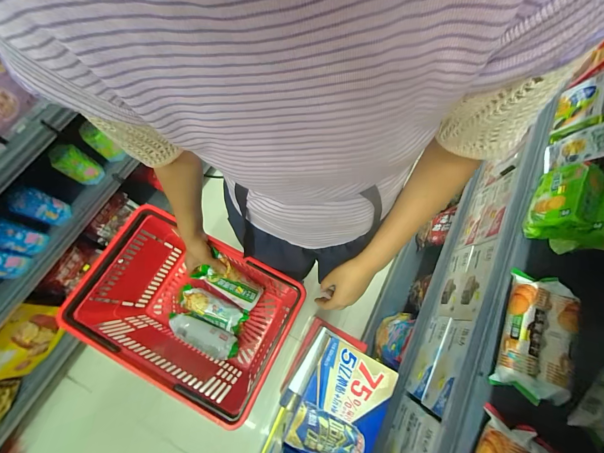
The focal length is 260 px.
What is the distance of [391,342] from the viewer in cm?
92.0

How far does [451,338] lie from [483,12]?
0.726 metres

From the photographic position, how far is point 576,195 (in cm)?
53.5

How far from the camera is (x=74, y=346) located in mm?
1047

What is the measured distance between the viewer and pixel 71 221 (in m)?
0.862

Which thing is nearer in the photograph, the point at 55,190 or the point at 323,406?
the point at 323,406

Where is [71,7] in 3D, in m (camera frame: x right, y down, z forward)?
(-0.131, -0.125, 0.149)

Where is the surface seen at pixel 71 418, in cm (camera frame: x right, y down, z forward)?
(-93.7, 78.0, 106.3)

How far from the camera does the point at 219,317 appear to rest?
73.2 centimetres

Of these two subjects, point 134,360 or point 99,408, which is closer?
point 134,360

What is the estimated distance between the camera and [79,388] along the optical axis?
109.1 centimetres

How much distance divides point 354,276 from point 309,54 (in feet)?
1.129

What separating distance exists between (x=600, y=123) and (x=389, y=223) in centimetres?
58.5

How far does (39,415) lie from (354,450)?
120.6cm

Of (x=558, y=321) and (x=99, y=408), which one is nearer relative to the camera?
(x=558, y=321)

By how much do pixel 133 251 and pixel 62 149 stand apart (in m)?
0.436

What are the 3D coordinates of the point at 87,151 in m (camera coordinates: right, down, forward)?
(-0.704, -0.247, 0.860)

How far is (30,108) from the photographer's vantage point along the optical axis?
24.85 inches

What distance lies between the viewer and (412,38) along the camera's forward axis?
0.504ft

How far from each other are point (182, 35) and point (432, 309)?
2.931 feet

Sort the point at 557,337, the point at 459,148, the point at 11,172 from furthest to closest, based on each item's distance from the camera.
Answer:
the point at 11,172 > the point at 557,337 > the point at 459,148

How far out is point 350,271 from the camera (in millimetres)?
441

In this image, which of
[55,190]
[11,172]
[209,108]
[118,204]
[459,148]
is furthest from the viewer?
[118,204]
